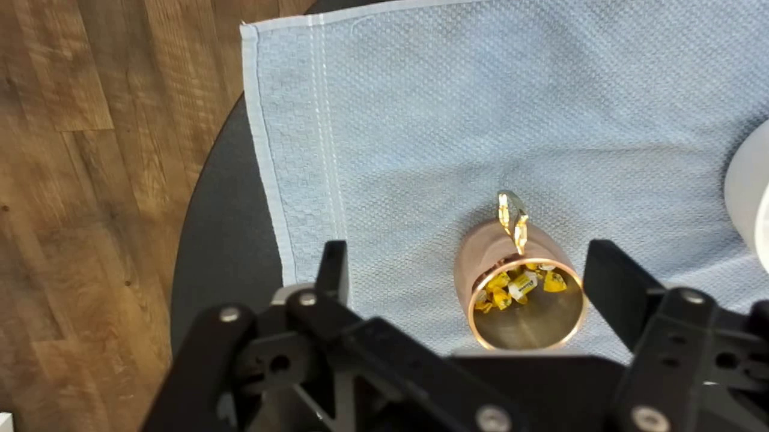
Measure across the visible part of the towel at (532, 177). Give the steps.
Physical span ≈ 39.9 cm
Edge pixels: (262, 177), (723, 177)
Apparent span = 723 - 262 = 461 px
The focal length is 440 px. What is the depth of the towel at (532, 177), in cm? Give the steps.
Distance from the camera = focal length * physical span / apparent span = 440 * 39.9 / 461 = 38.1 cm
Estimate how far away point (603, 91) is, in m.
0.353
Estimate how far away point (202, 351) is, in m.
0.095
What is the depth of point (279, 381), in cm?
11.5
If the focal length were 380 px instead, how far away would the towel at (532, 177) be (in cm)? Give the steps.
Distance from the camera = focal length * physical span / apparent span = 380 * 39.9 / 461 = 32.9 cm
